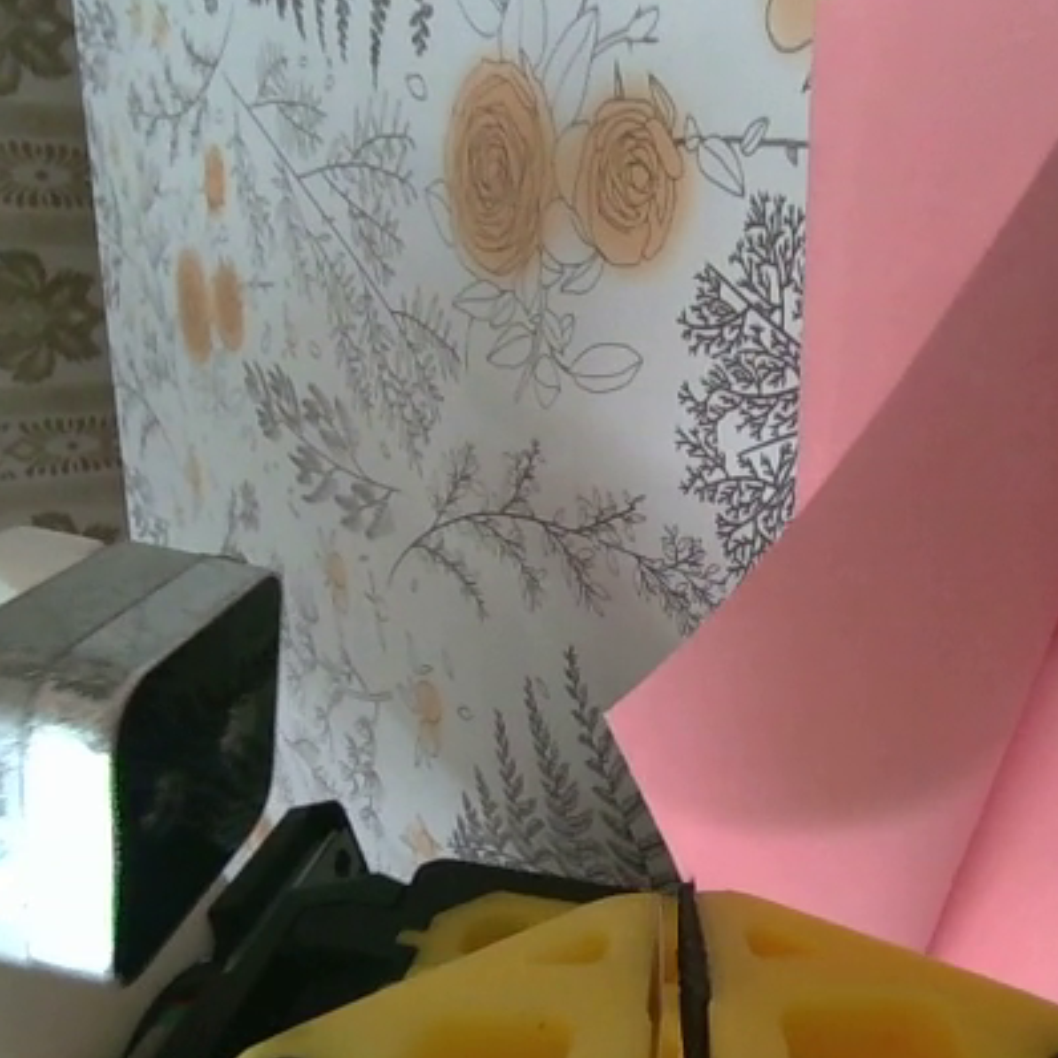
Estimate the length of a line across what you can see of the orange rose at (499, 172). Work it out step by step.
Physical span ≈ 3.9 cm
Endpoints: (499, 62), (499, 277)
Span in the image = 277 - 62 = 215 px
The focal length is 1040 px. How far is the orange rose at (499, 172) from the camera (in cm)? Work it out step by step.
Distance from the camera = focal length × physical span / span in the image = 1040 × 3.9 / 215 = 18.9 cm
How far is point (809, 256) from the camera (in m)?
0.138
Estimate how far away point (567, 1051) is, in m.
0.067
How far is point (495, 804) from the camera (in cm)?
23.9
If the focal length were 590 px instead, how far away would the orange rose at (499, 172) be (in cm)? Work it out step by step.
Distance from the camera = focal length × physical span / span in the image = 590 × 3.9 / 215 = 10.7 cm
